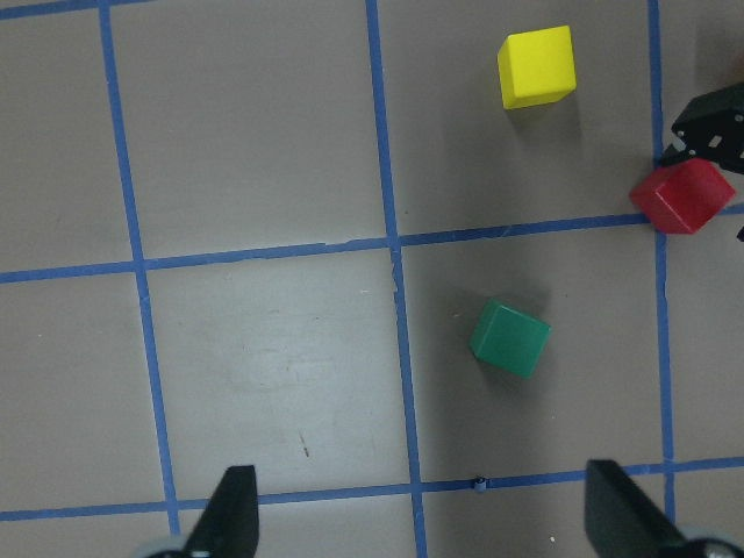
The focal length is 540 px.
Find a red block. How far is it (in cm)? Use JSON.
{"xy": [680, 197], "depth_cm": 43.5}
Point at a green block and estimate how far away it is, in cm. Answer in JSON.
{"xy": [509, 337], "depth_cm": 45.0}
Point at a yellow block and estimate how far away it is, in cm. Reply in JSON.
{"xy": [536, 58], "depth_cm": 42.7}
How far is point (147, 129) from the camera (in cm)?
49.1
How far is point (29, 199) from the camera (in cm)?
50.1
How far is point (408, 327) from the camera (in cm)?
50.4
